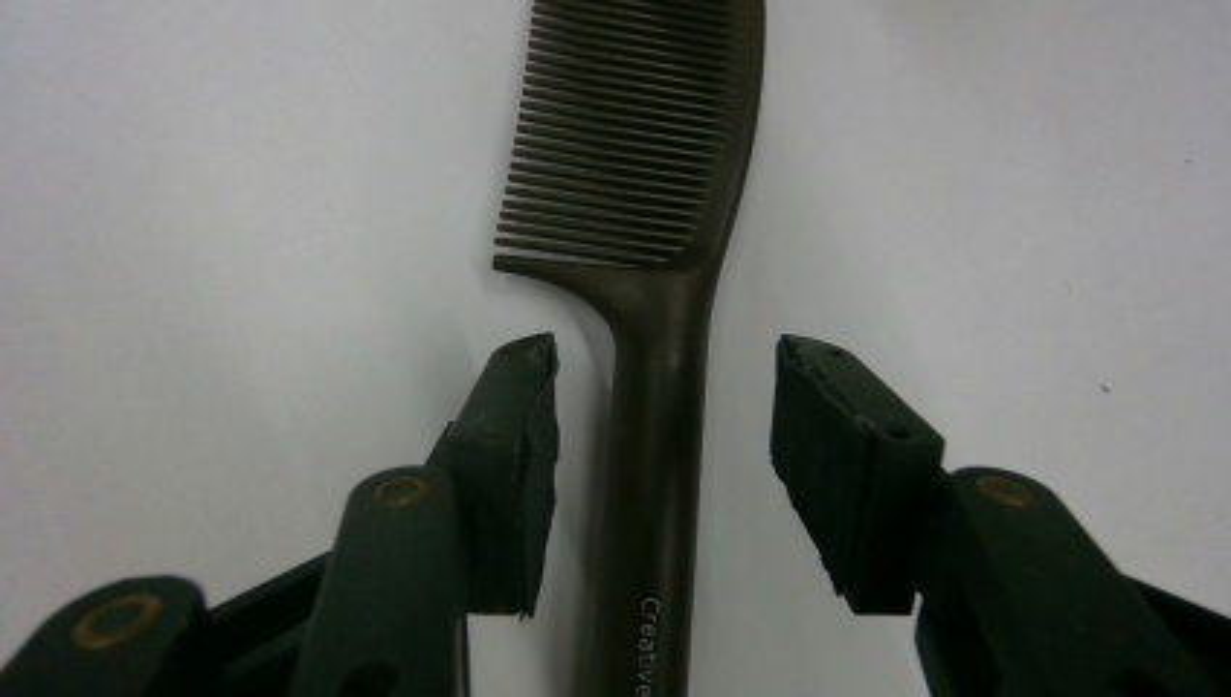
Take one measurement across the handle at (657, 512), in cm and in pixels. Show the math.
Physical size ≈ 1.7 cm
Opposite edges: (604, 509), (694, 515)
Size in pixels = sqrt((694 - 604)^2 + (515 - 509)^2) = 90 px
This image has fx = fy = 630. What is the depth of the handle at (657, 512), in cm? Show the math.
Distance from the camera = focal length * physical size / size in pixels = 630 * 1.7 / 90 = 11.9 cm
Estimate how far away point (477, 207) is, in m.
0.129
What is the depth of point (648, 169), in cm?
13.1
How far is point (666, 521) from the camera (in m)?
0.118
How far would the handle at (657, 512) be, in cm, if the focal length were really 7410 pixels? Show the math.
Distance from the camera = focal length * physical size / size in pixels = 7410 * 1.7 / 90 = 140.0 cm
